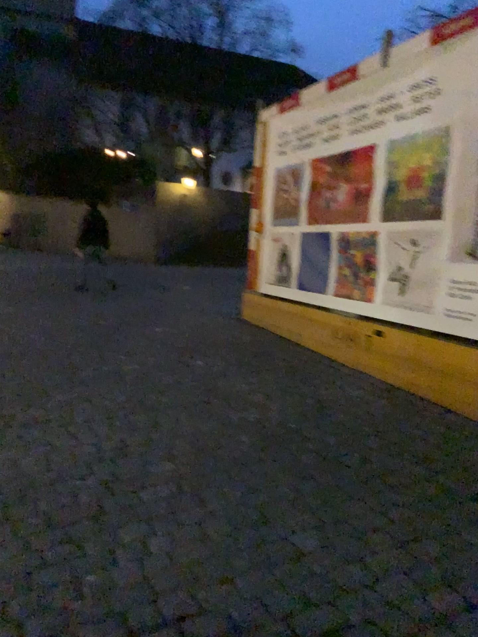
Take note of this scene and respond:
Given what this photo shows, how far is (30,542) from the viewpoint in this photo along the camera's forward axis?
7.00 feet

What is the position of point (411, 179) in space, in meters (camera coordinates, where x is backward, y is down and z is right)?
(-3.98, -1.00, 1.30)

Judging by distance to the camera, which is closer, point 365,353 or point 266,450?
point 266,450

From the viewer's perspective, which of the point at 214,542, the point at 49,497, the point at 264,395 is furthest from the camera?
the point at 264,395

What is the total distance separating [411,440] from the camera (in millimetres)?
3088

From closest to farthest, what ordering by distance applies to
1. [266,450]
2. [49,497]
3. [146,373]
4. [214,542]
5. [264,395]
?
[214,542]
[49,497]
[266,450]
[264,395]
[146,373]

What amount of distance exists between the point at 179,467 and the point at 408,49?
3.44 m

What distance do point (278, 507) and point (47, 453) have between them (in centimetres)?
134

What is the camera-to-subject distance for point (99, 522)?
7.41ft

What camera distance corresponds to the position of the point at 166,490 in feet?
8.28

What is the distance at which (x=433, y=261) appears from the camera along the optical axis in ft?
12.3

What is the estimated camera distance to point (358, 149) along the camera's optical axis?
4.59 meters

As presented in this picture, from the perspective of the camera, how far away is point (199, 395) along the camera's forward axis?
12.7 feet

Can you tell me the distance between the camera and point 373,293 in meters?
4.43

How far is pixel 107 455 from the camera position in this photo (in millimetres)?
2873

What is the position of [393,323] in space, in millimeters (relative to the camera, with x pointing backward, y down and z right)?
(-4160, 94, 1223)

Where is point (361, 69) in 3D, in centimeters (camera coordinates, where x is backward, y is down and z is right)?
(-460, -211, 107)

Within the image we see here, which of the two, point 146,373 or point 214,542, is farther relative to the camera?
point 146,373

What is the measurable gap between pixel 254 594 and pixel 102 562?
1.95 ft

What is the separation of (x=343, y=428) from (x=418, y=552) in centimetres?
120

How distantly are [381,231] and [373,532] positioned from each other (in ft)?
8.77

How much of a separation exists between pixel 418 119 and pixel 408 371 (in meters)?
1.87
